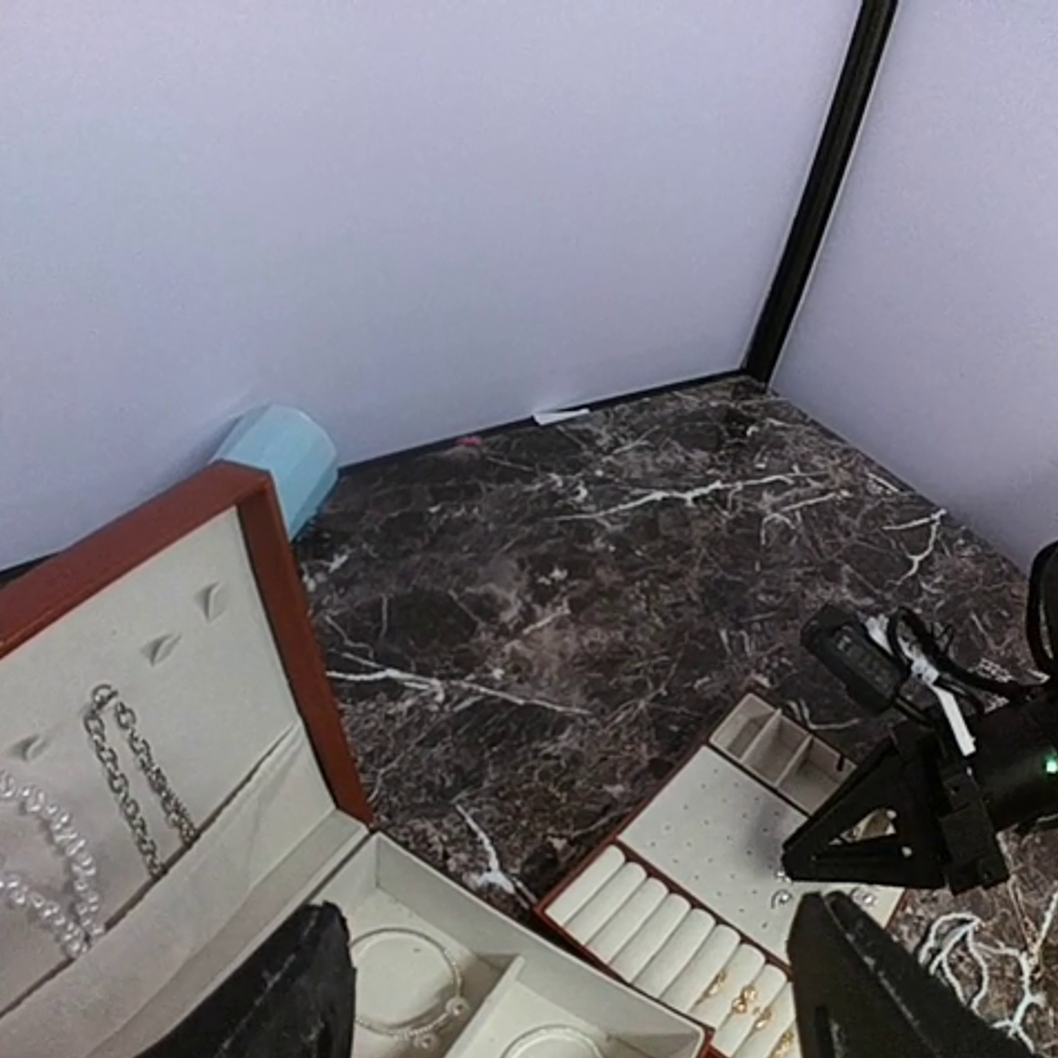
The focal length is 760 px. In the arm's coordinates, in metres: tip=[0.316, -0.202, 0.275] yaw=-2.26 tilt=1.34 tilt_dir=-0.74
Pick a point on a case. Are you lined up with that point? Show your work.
Case: at (178, 610)
Spot straight below the gripper: below the picture
Error right in the picture ~ -0.110 m
Error up in the picture ~ 0.122 m
Picture right, in the arm's axes = (cos(yaw), sin(yaw)) = (cos(-2.26), sin(-2.26)) = (-0.636, -0.772)
Picture up, in the arm's axes = (-sin(yaw), cos(yaw)) = (0.772, -0.636)
Move = error right * picture right + error up * picture up = -0.110 * (-0.636, -0.772) + 0.122 * (0.772, -0.636) = (0.164, 0.007) m
Target = tip + move = (0.316, -0.202) + (0.164, 0.007) = (0.480, -0.195) m
Length of the move = sqrt(0.164**2 + 0.007**2) = 0.164 m
Lined up (within 0.02 m)? 0.164 >= 0.02, so no
